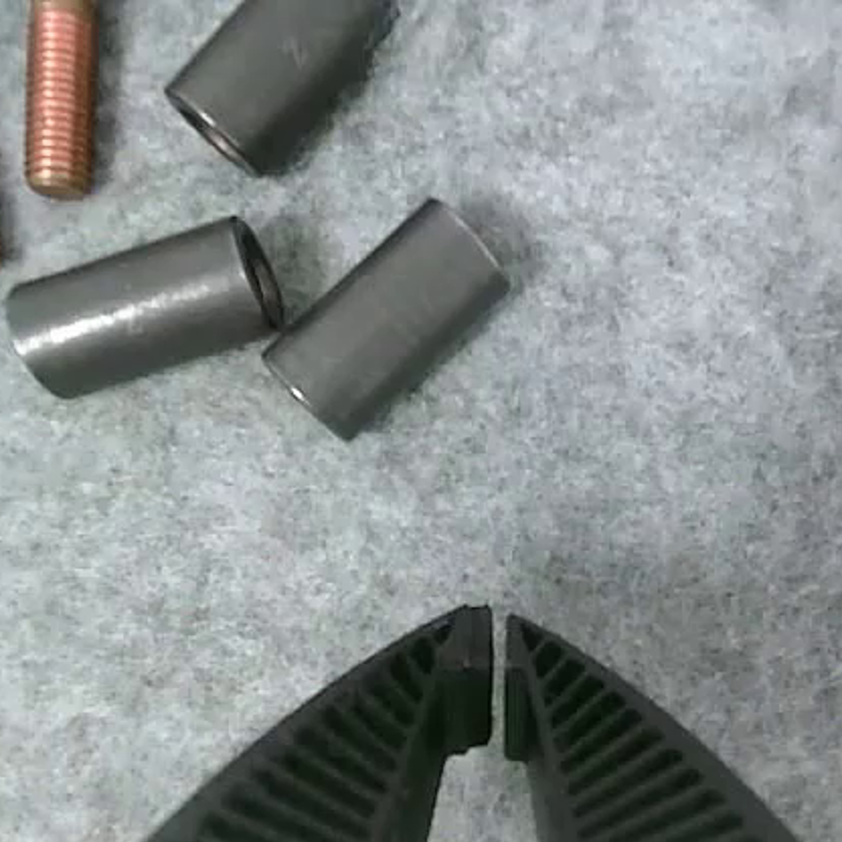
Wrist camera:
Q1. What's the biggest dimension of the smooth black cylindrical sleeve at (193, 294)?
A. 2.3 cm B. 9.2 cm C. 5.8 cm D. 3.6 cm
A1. D

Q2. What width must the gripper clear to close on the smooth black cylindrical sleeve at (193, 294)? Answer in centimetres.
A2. 1.7 cm.

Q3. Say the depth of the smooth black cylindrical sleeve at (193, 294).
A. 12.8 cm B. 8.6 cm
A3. A

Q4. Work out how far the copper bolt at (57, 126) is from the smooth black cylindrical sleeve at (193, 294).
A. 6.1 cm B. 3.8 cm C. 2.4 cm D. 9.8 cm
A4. B

